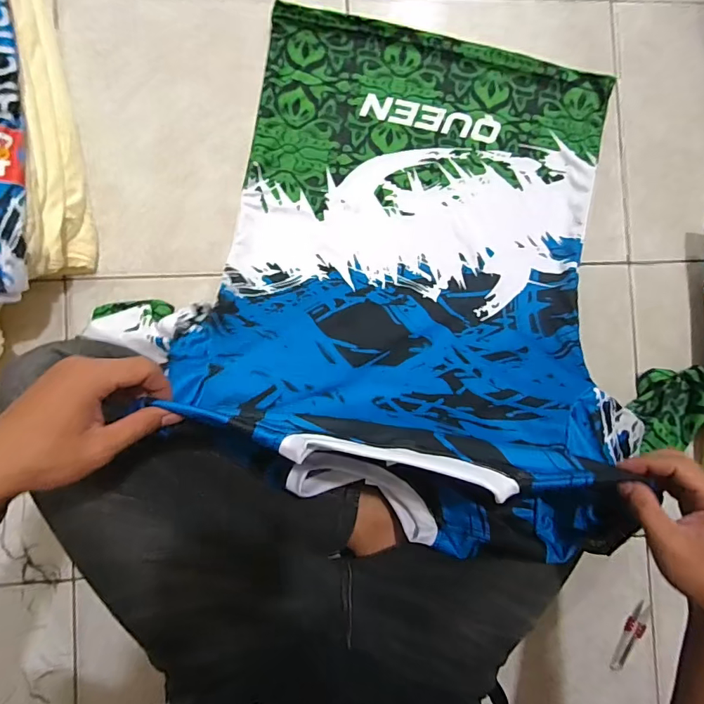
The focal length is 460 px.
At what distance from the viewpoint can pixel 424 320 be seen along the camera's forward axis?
0.61m

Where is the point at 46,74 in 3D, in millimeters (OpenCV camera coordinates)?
(-373, -338, 591)

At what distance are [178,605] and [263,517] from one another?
117mm

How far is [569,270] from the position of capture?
633 mm

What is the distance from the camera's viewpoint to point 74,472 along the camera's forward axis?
12.25 inches

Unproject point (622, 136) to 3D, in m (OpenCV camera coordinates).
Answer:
(0.404, -0.319, 0.682)

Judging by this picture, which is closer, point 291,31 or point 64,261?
point 64,261

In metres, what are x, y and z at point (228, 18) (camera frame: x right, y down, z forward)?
(-0.169, -0.459, 0.661)

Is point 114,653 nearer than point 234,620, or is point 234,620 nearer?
point 234,620

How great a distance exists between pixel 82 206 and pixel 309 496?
46.3cm

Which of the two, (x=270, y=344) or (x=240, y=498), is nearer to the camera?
(x=240, y=498)

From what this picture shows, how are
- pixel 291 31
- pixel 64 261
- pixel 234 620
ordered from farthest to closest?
pixel 291 31 > pixel 64 261 > pixel 234 620

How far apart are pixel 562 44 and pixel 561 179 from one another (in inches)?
8.33

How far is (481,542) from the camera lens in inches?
18.40

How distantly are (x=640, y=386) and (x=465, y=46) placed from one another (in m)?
0.54

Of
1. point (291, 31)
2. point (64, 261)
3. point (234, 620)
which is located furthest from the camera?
point (291, 31)

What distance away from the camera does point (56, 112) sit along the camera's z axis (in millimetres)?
589

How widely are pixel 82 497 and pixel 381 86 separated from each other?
63.5 centimetres

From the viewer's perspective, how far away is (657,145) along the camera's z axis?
685 millimetres

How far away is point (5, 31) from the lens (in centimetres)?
54.6

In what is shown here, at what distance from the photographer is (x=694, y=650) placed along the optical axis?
1.131 ft

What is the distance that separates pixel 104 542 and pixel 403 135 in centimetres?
62.1

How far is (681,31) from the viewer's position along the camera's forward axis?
0.70 metres
